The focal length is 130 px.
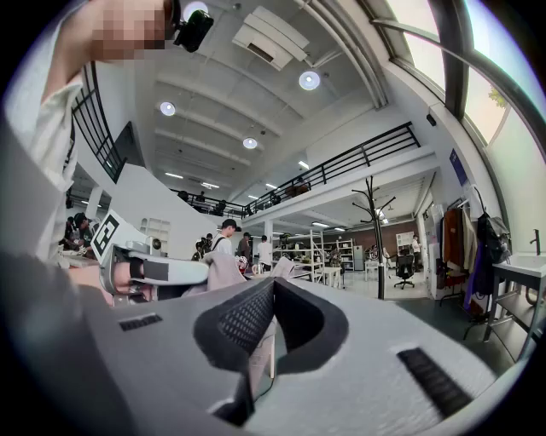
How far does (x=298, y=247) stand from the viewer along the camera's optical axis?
374.3 centimetres

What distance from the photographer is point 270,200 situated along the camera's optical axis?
18.038 ft

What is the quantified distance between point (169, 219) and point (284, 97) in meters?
5.529

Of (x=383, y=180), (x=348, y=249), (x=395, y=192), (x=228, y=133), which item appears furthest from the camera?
(x=348, y=249)

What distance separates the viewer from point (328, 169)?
3.414 metres

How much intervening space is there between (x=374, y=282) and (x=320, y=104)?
664.3cm

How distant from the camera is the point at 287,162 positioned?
5374 mm

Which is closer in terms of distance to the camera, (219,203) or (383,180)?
(383,180)

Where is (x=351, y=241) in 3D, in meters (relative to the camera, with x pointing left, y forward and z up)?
(-3.810, 5.951, -1.335)

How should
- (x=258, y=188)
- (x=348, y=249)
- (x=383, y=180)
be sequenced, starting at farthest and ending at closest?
1. (x=258, y=188)
2. (x=348, y=249)
3. (x=383, y=180)

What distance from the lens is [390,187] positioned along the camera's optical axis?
2670 millimetres

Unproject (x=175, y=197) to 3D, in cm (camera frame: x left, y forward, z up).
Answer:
(347.8, 374.8, 62.8)

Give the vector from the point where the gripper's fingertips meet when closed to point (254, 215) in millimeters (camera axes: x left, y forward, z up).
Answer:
(949, 5530, 28)

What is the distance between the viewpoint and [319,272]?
3.644m

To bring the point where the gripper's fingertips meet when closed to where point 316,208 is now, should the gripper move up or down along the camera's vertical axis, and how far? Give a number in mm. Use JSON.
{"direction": "up", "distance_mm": 256}

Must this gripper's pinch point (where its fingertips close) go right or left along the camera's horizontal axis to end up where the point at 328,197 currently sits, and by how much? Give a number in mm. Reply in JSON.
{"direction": "right", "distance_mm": 1315}

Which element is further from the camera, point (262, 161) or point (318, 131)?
point (262, 161)

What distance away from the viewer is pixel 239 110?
12.371ft

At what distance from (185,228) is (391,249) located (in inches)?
352.69

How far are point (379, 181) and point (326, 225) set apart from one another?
3539mm

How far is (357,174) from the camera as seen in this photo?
2.485 m

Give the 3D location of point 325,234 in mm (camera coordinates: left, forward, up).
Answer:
(-2487, 6223, -979)

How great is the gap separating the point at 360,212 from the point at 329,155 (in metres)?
2.627

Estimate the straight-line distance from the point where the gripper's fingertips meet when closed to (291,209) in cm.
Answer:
400.6

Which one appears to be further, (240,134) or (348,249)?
(348,249)

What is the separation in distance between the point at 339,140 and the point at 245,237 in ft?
13.664

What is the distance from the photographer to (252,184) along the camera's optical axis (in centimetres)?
691.2
